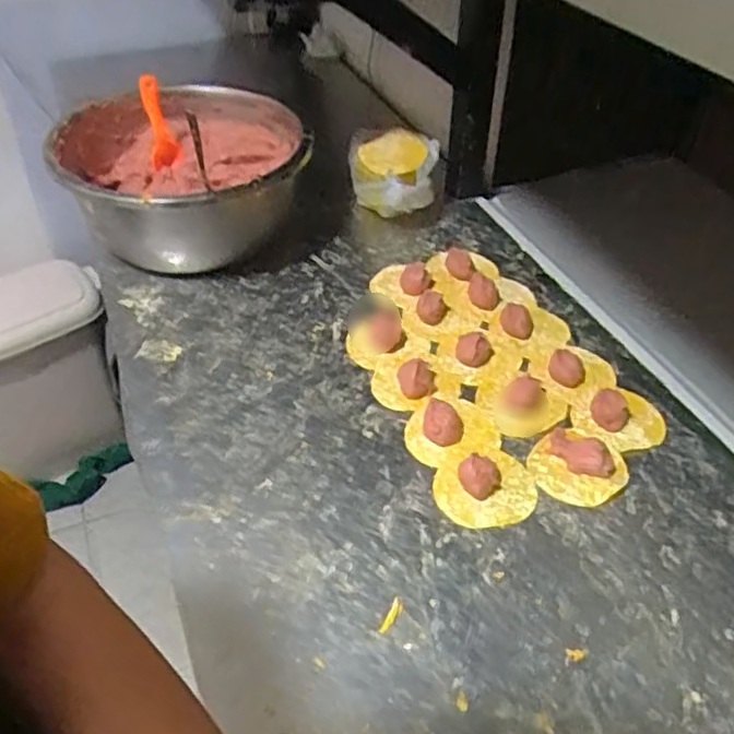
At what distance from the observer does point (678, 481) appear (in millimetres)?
605

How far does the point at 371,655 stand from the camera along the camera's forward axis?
49.5 cm

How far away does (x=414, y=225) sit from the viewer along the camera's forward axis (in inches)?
35.98

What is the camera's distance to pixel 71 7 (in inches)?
45.25

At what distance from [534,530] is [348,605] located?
0.533 ft

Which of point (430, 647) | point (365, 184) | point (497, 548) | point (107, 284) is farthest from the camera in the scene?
point (365, 184)

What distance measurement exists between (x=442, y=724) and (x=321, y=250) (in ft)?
1.878

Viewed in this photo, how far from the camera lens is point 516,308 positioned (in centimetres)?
75.9

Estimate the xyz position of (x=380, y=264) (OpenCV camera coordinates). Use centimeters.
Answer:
(1.6, -12.1, 84.2)

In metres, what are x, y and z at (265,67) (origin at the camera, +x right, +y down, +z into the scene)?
(-0.204, -0.605, 1.436)

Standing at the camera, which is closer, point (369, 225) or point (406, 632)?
point (406, 632)

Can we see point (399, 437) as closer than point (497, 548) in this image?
No

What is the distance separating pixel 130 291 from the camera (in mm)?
790

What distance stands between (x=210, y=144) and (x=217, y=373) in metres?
0.339

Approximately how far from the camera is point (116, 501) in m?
0.579

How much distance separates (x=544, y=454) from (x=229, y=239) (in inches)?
16.11

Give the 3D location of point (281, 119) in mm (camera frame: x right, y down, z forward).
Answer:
(-105, -304, 874)

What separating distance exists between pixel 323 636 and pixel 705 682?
260 mm

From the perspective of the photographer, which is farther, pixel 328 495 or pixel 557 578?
pixel 328 495

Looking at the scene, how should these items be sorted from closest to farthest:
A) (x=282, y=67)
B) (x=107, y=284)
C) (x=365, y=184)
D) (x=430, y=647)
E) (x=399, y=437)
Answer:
1. (x=430, y=647)
2. (x=399, y=437)
3. (x=107, y=284)
4. (x=365, y=184)
5. (x=282, y=67)

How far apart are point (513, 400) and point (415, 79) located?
64.6cm

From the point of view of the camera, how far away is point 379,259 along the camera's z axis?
2.788 feet

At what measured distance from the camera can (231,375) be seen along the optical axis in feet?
2.301
